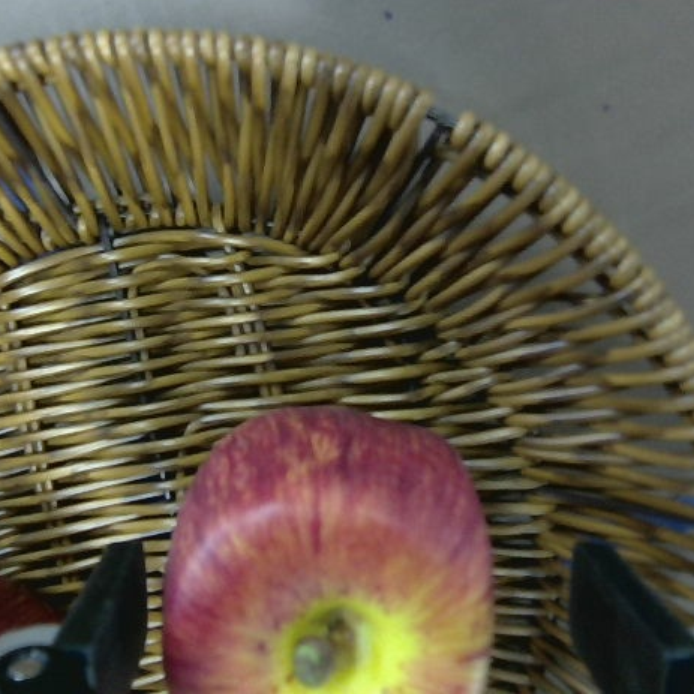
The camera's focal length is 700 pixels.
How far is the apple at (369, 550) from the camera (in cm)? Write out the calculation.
Physical size: about 5.9 cm
Opposite edges: (171, 550), (490, 550)
Size in the image = 490 - 171 = 319 px
Distance = focal length * physical size / size in the image = 700 * 5.9 / 319 = 12.9 cm
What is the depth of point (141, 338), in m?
0.180
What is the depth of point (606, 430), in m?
0.161
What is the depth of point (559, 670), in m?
0.183
